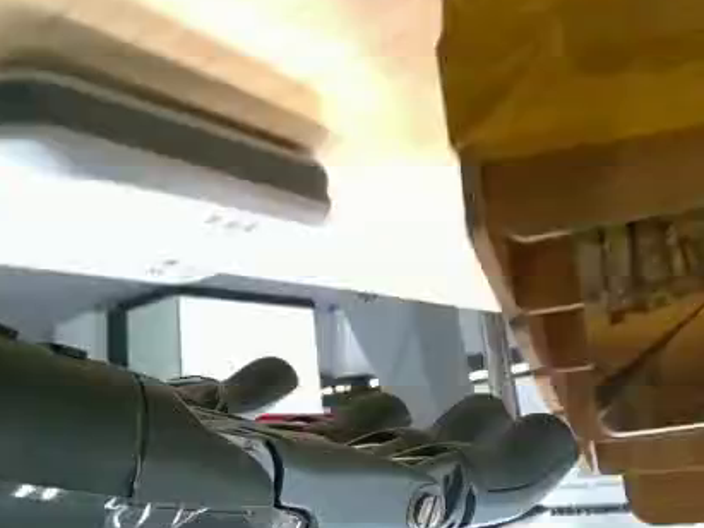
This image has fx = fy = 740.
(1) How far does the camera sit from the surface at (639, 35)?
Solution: 14.0 cm
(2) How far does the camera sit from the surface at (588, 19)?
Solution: 14.5 cm
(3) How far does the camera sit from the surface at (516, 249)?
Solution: 16.3 cm
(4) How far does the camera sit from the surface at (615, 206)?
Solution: 13.8 cm
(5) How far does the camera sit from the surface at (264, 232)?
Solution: 26.2 cm
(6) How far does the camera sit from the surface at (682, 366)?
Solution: 11.9 cm
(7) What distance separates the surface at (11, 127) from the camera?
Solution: 19.3 cm
